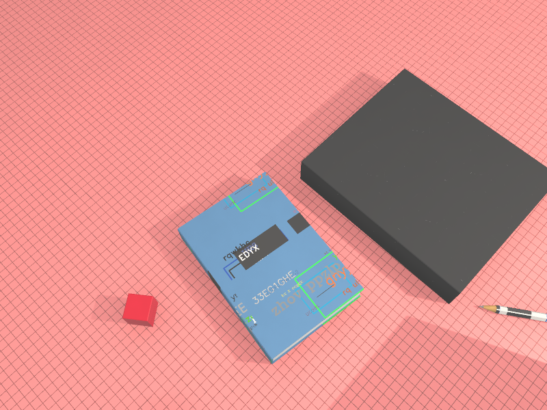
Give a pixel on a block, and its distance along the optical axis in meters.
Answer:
[140,309], 0.585 meters

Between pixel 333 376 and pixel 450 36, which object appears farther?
pixel 450 36

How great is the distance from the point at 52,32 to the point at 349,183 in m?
0.511

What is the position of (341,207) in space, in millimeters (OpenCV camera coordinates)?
(83, 3, 648)

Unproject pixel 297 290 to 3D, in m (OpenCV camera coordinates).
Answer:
(0.026, 0.094, 0.590)

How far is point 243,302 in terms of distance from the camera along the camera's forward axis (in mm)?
585

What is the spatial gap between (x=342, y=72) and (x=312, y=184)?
0.630 feet

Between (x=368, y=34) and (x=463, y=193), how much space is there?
0.990 feet

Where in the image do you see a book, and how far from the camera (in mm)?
(270,266), 602 mm

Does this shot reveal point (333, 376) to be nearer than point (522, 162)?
Yes

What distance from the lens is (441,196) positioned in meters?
0.620

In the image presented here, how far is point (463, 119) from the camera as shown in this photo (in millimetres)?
665

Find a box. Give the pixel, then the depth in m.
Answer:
[427, 182], 0.628 m

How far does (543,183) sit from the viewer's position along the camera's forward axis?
24.61 inches

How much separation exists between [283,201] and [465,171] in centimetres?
22.0

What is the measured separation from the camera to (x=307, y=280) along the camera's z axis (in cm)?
59.4

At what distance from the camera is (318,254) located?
1.992 ft

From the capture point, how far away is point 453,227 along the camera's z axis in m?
0.603

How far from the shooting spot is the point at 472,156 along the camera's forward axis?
642mm
